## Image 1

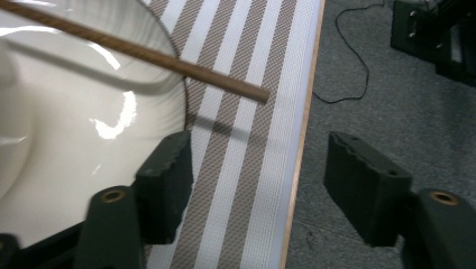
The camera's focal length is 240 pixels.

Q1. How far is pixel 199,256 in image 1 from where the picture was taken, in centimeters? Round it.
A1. 12 cm.

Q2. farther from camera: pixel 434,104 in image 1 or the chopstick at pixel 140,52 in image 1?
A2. Pixel 434,104 in image 1.

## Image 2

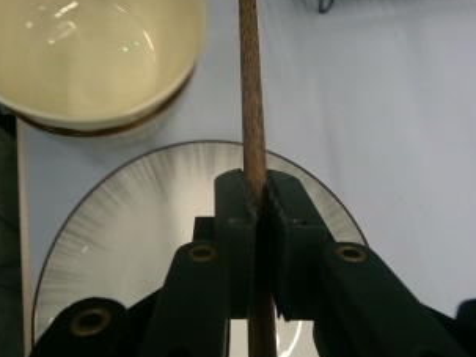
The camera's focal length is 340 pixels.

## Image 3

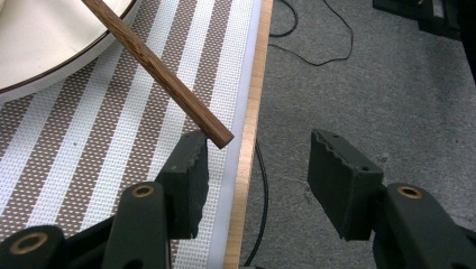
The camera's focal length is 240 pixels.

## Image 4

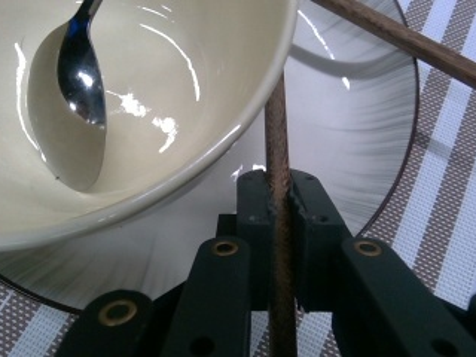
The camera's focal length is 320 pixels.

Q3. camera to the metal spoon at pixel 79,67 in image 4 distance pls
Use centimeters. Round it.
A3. 10 cm.

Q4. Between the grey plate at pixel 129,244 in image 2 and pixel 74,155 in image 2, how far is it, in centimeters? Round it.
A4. 8 cm.

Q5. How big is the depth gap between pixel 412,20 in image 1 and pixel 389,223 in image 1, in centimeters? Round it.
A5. 108 cm.

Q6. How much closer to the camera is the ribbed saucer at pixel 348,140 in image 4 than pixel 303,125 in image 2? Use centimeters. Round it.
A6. 13 cm.

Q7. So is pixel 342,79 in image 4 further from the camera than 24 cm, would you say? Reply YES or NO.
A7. NO.

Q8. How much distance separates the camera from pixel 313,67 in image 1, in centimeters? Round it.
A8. 20 cm.

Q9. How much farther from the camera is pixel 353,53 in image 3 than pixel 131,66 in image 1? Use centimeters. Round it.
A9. 86 cm.

